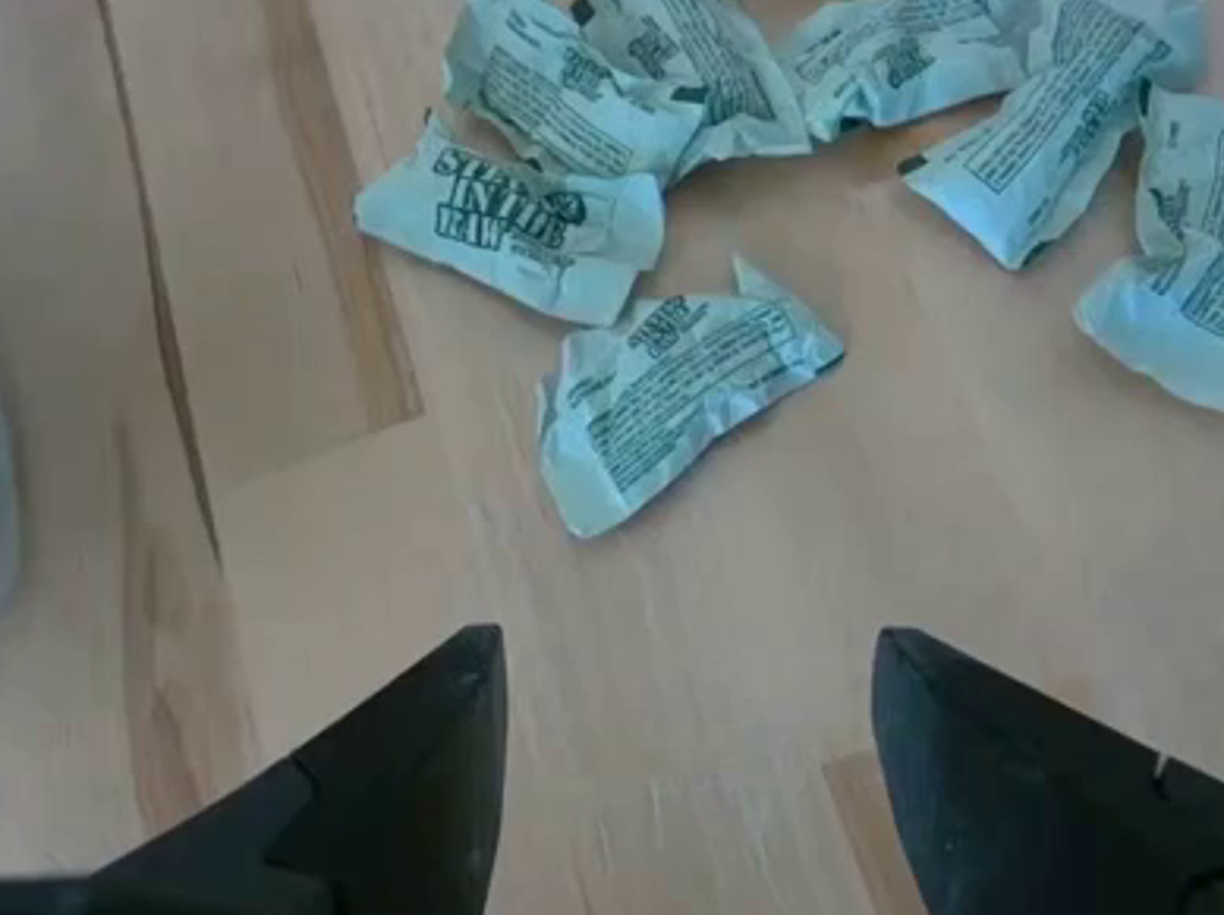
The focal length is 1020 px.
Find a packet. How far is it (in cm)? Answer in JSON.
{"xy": [659, 385], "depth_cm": 17.0}
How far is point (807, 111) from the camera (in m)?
0.182
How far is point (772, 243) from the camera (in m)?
0.182
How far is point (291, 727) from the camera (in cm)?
17.1
